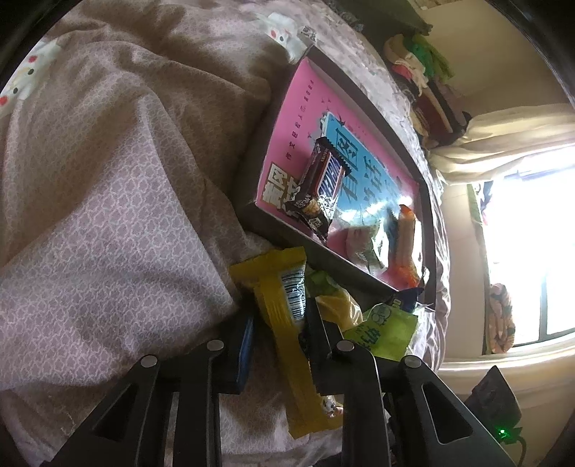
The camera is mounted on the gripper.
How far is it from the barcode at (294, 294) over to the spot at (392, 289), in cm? They're about 9.7 centimeters apart.
